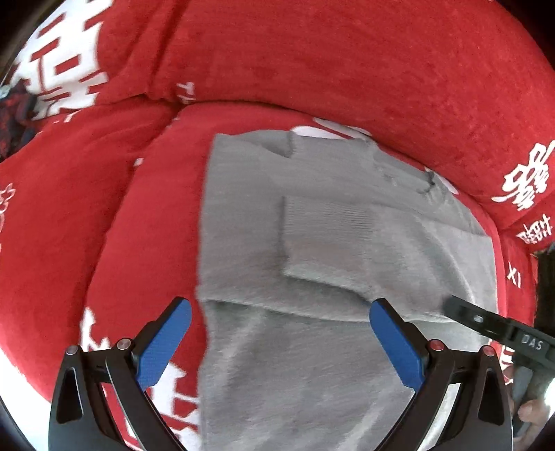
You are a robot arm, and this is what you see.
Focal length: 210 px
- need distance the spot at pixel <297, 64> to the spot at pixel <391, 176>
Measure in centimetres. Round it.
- 18 centimetres
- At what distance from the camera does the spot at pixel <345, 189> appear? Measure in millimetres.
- 214 millimetres
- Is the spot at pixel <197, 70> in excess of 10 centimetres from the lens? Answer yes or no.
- Yes
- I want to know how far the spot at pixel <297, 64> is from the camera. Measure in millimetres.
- 154 millimetres
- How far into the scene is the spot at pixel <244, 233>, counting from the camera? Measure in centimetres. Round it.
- 17 centimetres
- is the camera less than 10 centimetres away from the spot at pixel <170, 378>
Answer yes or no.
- No
